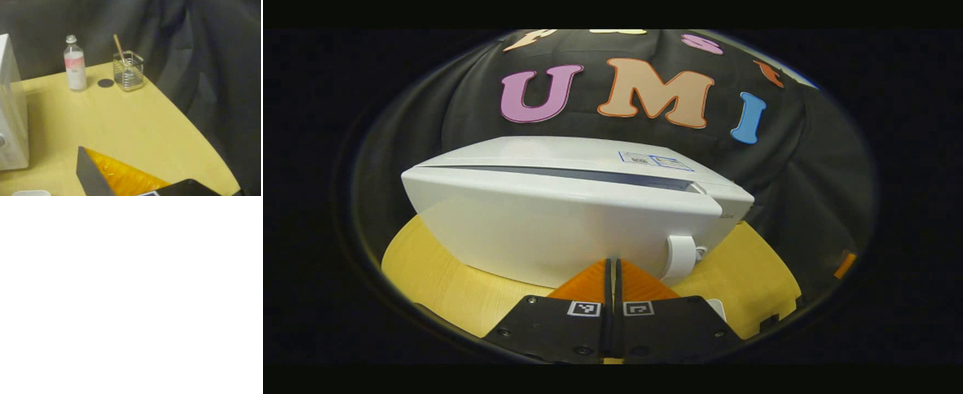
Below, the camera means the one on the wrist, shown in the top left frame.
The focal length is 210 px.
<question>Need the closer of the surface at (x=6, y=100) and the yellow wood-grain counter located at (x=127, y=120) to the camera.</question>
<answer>The nearer one is the surface at (x=6, y=100).</answer>
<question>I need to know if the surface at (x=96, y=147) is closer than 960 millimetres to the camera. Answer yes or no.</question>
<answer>Yes</answer>
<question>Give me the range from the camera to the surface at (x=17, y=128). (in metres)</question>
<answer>About 0.320 metres.</answer>
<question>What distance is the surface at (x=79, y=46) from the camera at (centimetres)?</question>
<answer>69.0 centimetres from the camera.</answer>
